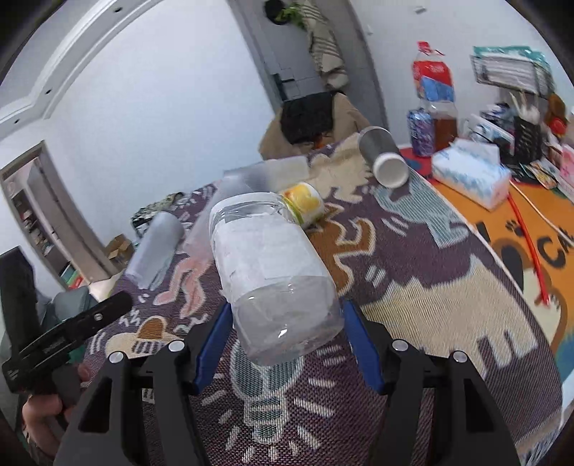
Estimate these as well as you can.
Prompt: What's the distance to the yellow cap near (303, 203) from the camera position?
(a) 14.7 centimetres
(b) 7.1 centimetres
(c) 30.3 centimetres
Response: (c)

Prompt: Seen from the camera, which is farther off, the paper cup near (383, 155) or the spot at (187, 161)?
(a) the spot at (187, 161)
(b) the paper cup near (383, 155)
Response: (a)

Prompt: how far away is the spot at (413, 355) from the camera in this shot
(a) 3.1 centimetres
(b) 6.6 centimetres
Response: (b)

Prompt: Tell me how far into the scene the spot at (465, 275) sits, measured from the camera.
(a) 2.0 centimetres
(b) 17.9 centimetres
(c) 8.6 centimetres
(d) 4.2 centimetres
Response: (b)

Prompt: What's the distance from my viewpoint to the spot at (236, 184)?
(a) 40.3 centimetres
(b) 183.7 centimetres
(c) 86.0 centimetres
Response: (a)

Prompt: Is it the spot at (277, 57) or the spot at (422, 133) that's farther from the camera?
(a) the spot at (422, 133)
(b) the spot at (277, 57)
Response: (b)

